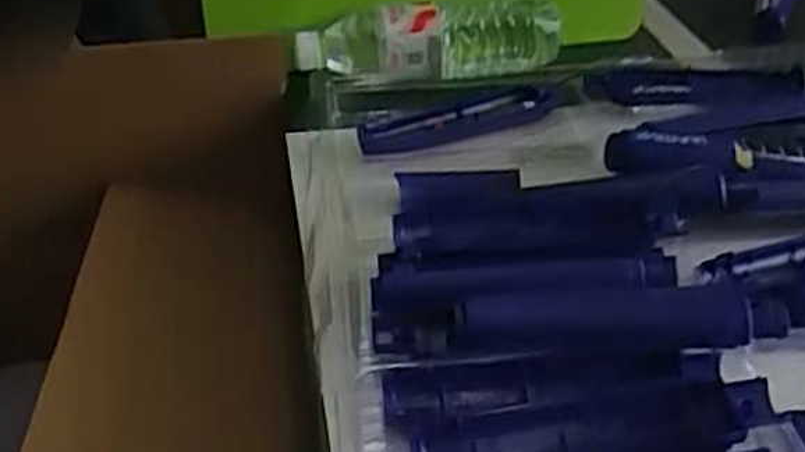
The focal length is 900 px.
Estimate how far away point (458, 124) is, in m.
0.70
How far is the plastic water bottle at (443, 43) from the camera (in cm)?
79.3
